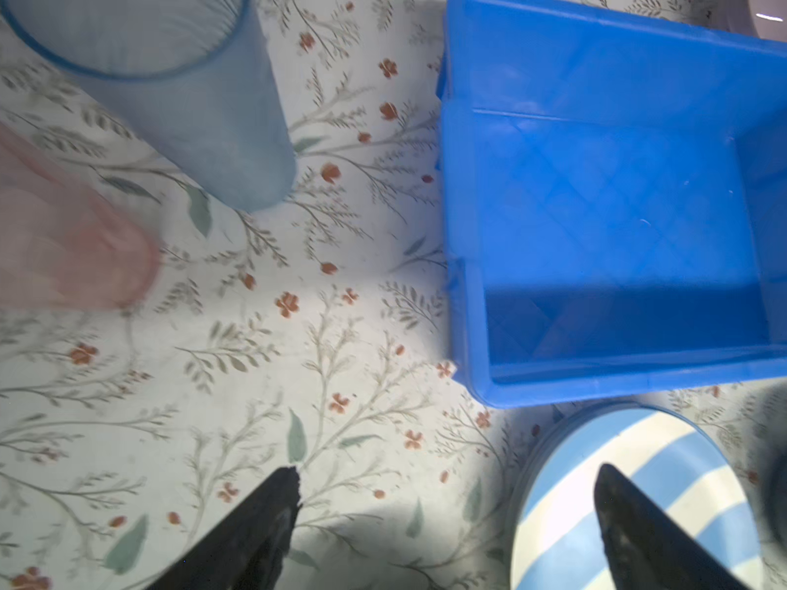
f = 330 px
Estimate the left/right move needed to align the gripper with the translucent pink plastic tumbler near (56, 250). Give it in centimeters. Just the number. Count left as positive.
17.7
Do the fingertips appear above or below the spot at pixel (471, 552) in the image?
above
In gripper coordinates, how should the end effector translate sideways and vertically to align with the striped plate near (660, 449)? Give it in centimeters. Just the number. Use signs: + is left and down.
-17.0, 12.7
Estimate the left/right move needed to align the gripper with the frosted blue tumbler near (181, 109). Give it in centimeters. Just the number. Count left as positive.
10.6
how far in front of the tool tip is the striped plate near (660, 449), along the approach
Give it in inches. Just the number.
4.6
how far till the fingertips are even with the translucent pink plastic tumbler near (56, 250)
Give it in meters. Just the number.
0.087
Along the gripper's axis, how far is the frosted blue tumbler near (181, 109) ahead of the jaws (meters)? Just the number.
0.095
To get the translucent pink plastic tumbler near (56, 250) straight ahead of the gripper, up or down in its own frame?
up
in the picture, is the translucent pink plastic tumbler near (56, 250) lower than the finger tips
no
